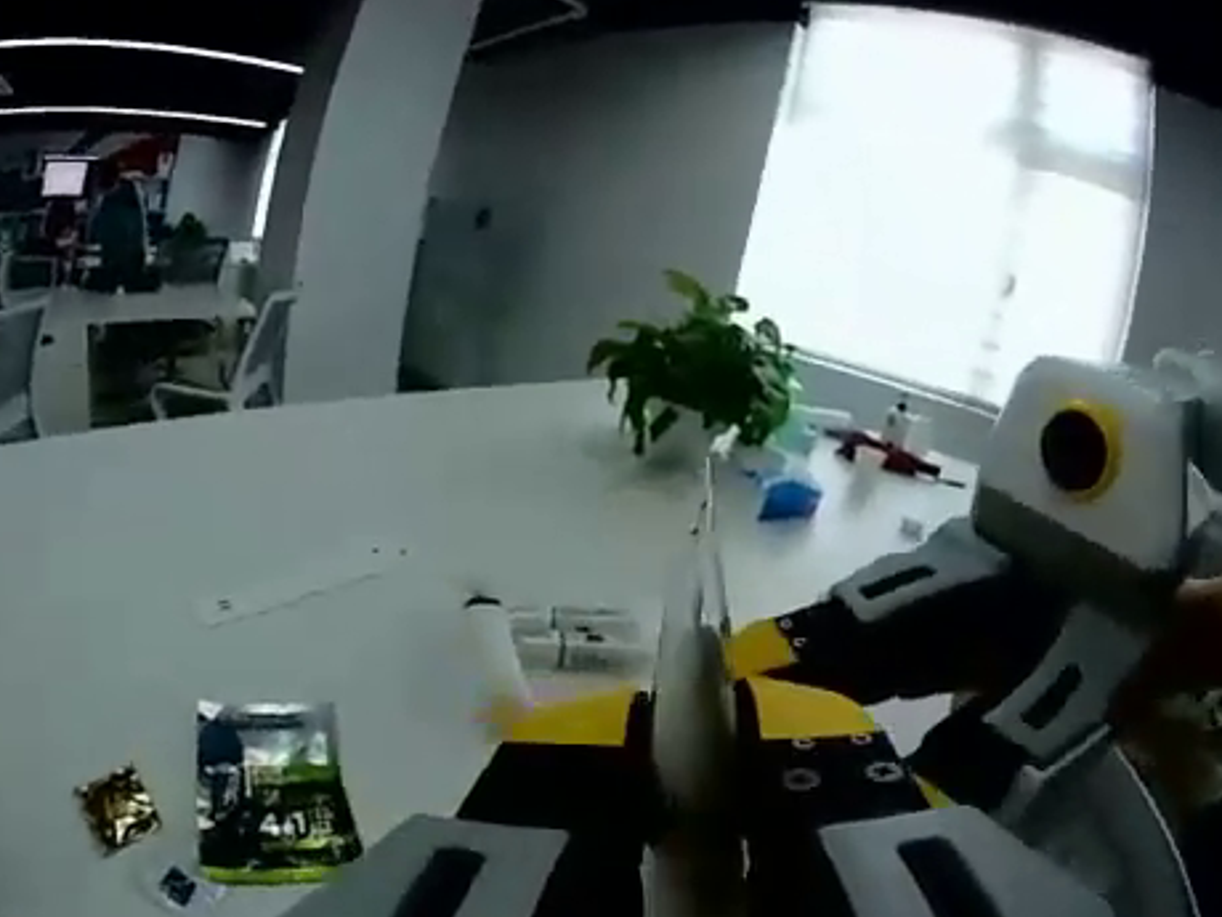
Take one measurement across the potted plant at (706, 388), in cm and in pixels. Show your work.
Physical size ≈ 34.7 cm
Edges: (634, 319), (762, 443)
Size in pixels = √((762 - 634)² + (443 - 319)²) = 178 px
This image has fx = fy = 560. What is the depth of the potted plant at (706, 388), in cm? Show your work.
Distance from the camera = focal length × physical size / size in pixels = 560 × 34.7 / 178 = 109.2 cm
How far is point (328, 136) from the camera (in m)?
2.06
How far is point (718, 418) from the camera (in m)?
1.02
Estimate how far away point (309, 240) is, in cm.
219.3
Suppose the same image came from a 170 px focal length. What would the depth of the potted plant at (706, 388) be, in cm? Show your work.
Distance from the camera = focal length × physical size / size in pixels = 170 × 34.7 / 178 = 33.1 cm
